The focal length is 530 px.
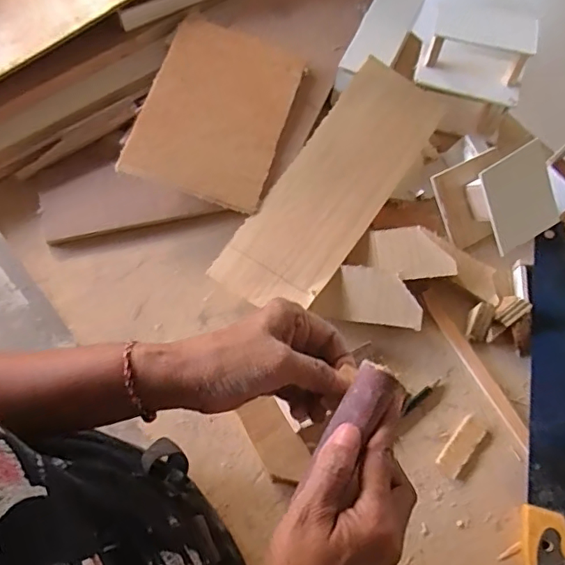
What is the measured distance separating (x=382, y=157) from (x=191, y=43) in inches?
8.98

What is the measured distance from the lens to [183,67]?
540 millimetres

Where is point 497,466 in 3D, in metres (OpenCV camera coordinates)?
(0.189, 0.162, 0.466)

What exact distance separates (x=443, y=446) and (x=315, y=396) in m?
0.192

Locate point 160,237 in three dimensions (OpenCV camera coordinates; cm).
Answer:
(-11.9, -4.4, 52.3)

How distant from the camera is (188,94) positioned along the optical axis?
53.6 centimetres

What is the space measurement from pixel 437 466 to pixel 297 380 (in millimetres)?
218

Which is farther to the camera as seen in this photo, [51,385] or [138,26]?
[138,26]

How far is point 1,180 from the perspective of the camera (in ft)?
1.740

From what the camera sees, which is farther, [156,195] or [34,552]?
[156,195]

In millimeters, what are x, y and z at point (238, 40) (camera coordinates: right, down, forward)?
(-46, -256, 563)

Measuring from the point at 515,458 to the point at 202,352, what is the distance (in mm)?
320

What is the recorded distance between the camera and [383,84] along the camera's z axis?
1.798 feet

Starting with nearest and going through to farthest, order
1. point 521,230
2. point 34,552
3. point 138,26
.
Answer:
point 34,552
point 521,230
point 138,26

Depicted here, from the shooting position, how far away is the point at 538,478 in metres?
0.454

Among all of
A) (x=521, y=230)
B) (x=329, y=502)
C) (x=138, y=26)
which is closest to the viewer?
(x=329, y=502)

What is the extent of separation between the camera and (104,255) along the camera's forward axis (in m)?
0.515

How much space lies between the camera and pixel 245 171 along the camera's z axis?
1.720 feet

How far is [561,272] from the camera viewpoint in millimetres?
531

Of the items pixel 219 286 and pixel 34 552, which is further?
pixel 219 286

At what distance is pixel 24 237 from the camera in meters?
0.514

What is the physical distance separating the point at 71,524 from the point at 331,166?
408 millimetres

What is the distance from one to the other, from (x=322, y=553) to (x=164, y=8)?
54.0cm
